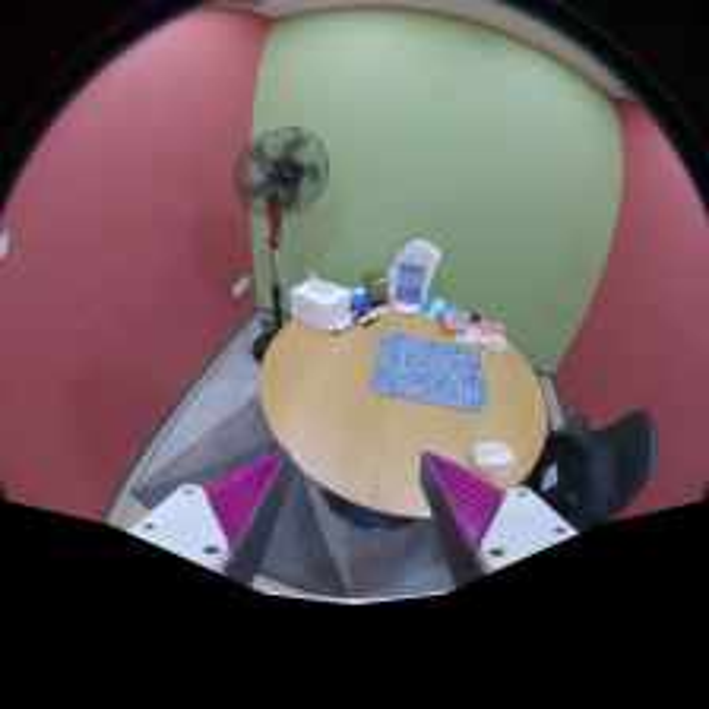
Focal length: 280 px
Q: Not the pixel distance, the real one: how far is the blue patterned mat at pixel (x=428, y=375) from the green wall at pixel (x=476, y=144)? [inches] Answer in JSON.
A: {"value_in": 51.9}
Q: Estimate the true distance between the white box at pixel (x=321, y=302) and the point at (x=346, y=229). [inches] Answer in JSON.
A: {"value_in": 39.8}
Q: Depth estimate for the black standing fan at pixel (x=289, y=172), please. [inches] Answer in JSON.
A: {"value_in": 38.1}
